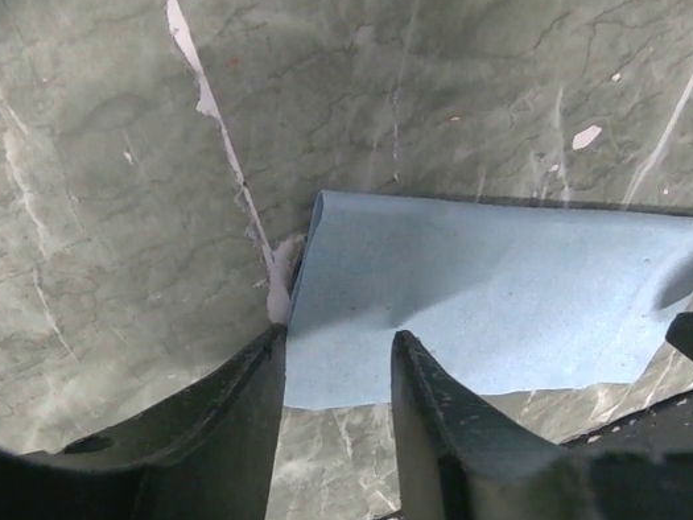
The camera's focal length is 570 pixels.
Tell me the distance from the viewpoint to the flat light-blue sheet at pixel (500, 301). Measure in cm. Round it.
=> I'd say 16 cm.
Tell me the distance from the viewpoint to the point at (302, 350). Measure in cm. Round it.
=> I'd say 15 cm.
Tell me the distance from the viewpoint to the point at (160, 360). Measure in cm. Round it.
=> I'd say 14 cm.
